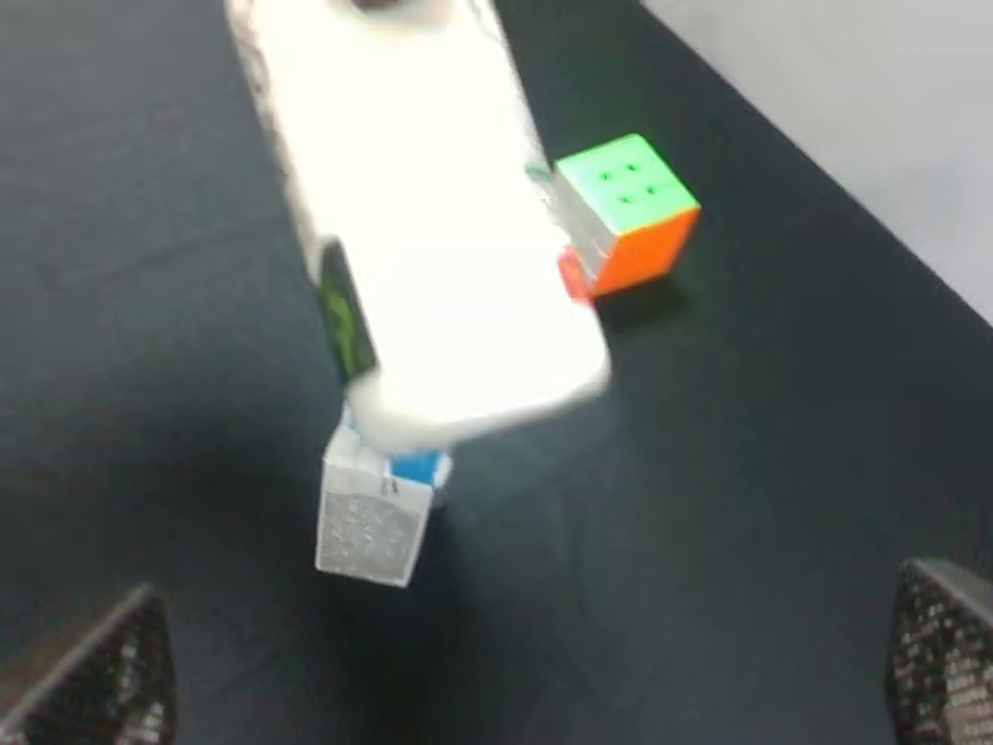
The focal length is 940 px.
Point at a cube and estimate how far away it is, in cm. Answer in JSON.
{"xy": [627, 216], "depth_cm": 47.8}
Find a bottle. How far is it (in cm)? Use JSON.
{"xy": [421, 235], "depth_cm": 18.0}
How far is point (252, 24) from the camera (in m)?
0.19
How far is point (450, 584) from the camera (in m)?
0.42
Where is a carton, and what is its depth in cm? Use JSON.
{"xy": [376, 522], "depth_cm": 35.7}
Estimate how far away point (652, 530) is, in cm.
44.9
